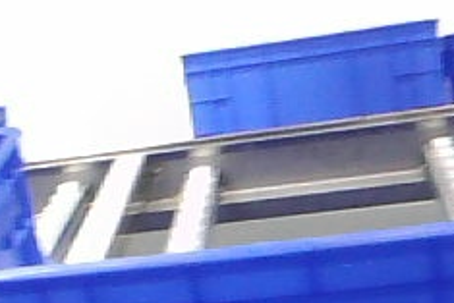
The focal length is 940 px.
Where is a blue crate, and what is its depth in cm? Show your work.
Position in the image: (371, 70)
Endpoints: (190, 97), (440, 61)
Size in pixels = √((440 − 190)² + (97 − 61)²) = 253 px
Physical size ≈ 39.6 cm
Depth = focal length × physical size / size in pixels = 940 × 39.6 / 253 = 147.1 cm
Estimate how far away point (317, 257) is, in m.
0.535
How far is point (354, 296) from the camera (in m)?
0.541
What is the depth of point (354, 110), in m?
1.502
